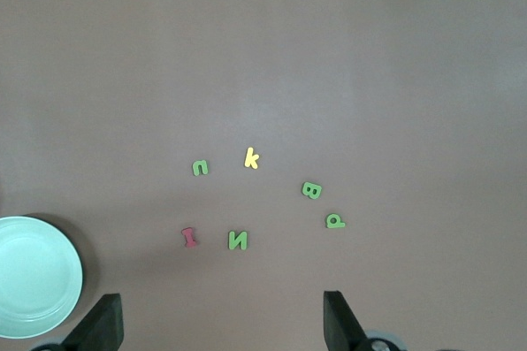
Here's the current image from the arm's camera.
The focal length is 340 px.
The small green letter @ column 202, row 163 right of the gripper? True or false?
False.
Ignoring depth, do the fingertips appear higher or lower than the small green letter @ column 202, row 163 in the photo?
Lower.
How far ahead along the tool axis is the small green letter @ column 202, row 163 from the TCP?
16.5 in.
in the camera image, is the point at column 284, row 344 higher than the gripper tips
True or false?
False.
